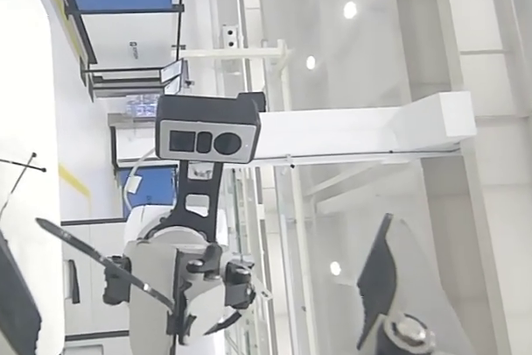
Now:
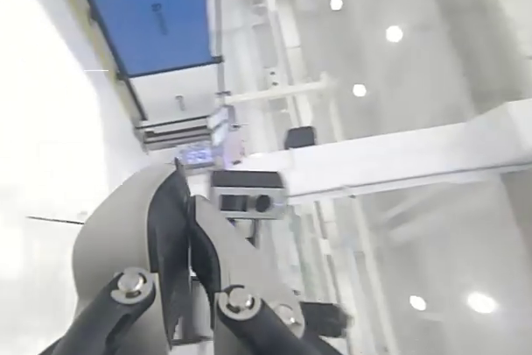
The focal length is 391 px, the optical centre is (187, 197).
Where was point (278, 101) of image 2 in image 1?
[232, 62]
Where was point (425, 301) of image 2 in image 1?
[341, 267]
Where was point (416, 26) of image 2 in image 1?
[371, 6]
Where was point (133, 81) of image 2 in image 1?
[84, 18]
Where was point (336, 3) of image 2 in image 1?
out of view
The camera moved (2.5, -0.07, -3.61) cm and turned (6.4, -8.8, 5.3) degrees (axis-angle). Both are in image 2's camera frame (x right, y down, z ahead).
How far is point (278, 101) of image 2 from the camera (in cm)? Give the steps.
In image 1: (232, 62)
Lens distortion: small
With the camera's turn undone = (232, 62) rotated by (-6.4, 8.8, -5.3) degrees = (281, 100)
Parallax in x = 281 - 278 = 3 px, too small to triangulate
Depth by eye: about 603.7 cm
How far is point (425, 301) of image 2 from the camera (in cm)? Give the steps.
In image 1: (341, 267)
Lens distortion: small
With the camera's turn undone = (341, 267) rotated by (-6.4, 8.8, -5.3) degrees = (430, 302)
Parallax in x = 430 - 425 = 5 px, too small to triangulate
Depth by eye: about 438.4 cm
